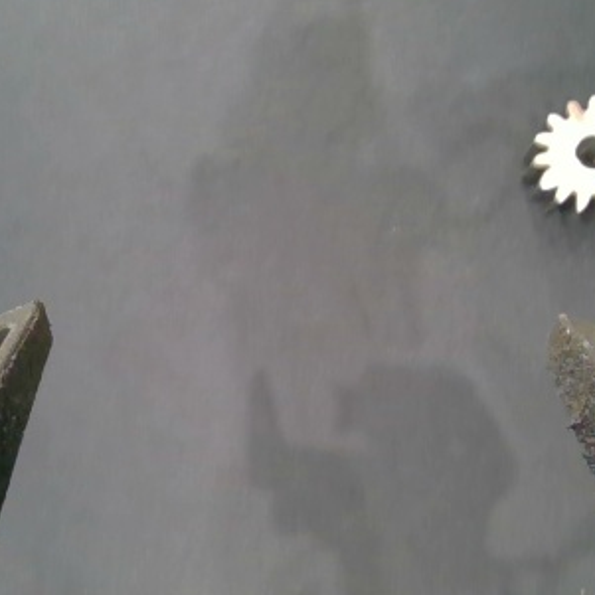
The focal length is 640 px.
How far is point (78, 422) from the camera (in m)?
0.376
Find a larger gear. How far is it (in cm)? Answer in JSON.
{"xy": [594, 155], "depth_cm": 29.0}
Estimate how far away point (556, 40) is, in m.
0.315
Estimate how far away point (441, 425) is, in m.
0.330
